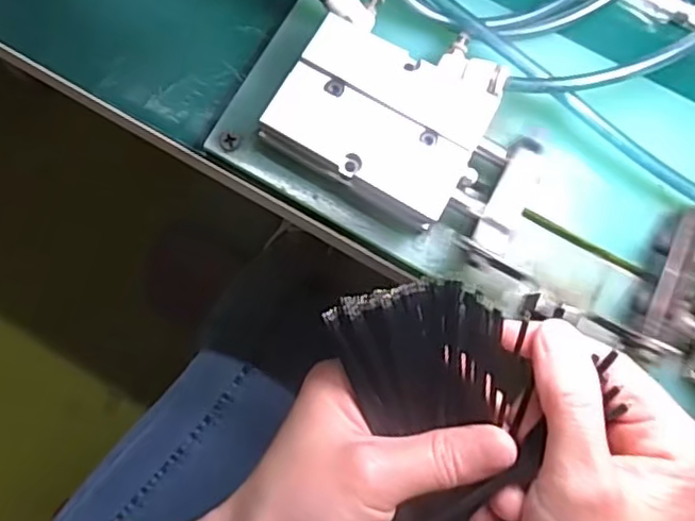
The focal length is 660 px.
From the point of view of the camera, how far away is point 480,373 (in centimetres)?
25.8

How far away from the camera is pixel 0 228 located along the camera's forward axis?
0.92 meters

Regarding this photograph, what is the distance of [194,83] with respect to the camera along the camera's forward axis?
265mm

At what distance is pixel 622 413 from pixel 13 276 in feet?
2.94

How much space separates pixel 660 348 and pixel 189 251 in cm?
82.7

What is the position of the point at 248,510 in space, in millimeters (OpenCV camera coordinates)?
(-36, 86, 247)

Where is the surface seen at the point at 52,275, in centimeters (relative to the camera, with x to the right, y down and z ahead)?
(-43.2, 2.0, 94.6)

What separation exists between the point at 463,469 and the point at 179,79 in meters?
0.18

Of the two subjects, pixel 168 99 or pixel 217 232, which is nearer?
pixel 168 99

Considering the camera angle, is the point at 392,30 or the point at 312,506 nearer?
the point at 312,506

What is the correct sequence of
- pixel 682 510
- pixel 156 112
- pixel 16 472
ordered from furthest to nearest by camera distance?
pixel 16 472 > pixel 156 112 > pixel 682 510

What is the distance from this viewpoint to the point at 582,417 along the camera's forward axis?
0.741 ft

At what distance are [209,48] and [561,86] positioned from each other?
0.14m

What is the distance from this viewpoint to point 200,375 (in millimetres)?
502

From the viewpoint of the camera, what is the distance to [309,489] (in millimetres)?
241

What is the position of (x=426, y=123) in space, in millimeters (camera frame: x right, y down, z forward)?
(29, -52, 248)

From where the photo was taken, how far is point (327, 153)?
24.0 centimetres

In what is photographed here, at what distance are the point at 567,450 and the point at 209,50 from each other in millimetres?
197

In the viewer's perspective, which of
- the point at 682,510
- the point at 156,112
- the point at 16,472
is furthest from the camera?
the point at 16,472

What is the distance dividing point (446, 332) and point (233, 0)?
162 millimetres

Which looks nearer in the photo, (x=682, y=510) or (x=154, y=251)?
(x=682, y=510)

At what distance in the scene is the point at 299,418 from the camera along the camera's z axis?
0.861ft

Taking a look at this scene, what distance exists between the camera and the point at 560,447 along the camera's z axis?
22.8cm
